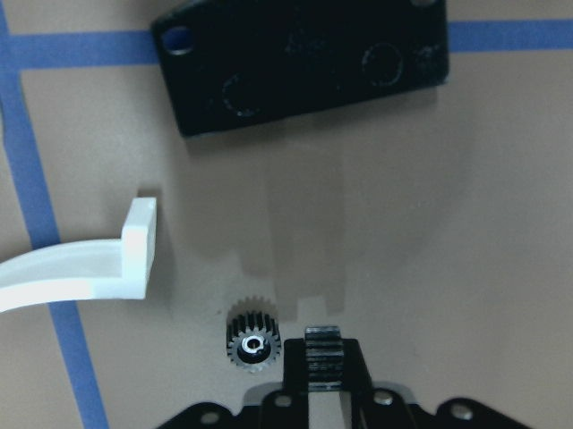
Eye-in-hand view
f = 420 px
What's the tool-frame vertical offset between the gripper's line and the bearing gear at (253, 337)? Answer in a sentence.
Moving 0.4 inches up aligns it.

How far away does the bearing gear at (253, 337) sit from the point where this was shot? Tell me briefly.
Somewhere near 6.4 inches.

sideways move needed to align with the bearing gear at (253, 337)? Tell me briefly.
From here, 1.0 inches to the left.

